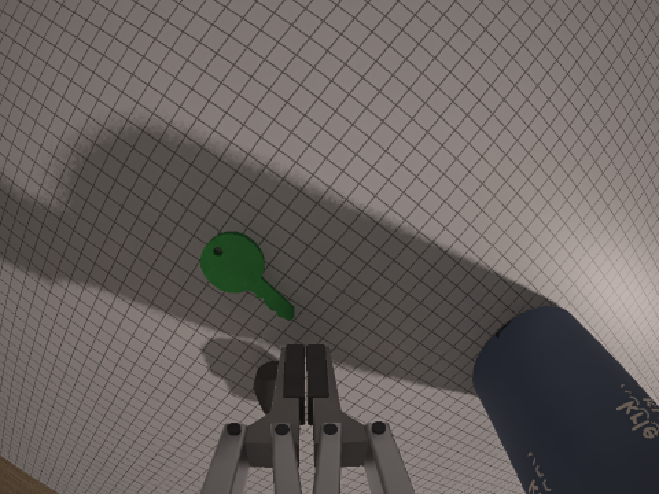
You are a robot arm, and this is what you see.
Q1. Which is nearest the camera out of the key @ (242, 271) and the can @ (578, 413)?
A1. The can.

Q2. For this image, determine the depth of pixel (569, 192). Say it as you would aloud.
A2. Six inches.

Q3. Looking at this photo, what's the depth of pixel (35, 243)? Say it as you would aloud.
A3. Six inches.

Q4. Which one's further back, pixel (62, 95) or pixel (512, 358)?
A4. Pixel (512, 358).

Q5. Is it pixel (466, 125) or pixel (474, 371) that's farther from the camera?
A5. Pixel (474, 371).

Q6. I need to know: is pixel (282, 212) over 3 inches from the camera? Return a boolean.
A6. True

